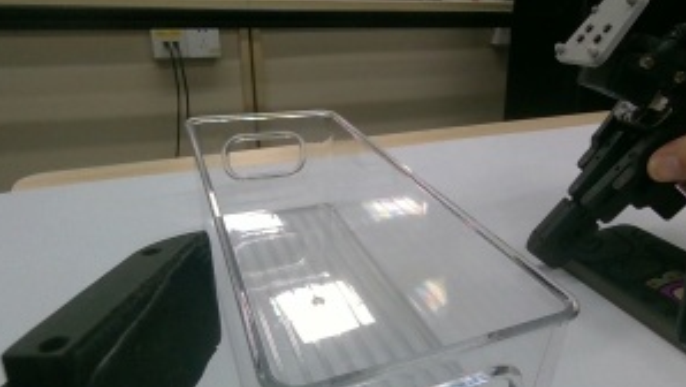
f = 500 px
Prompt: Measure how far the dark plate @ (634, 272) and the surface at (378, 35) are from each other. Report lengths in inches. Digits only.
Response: 61.9

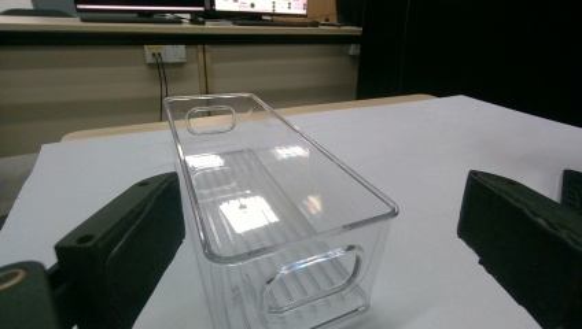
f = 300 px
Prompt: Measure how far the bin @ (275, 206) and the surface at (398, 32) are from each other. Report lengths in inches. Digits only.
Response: 60.1

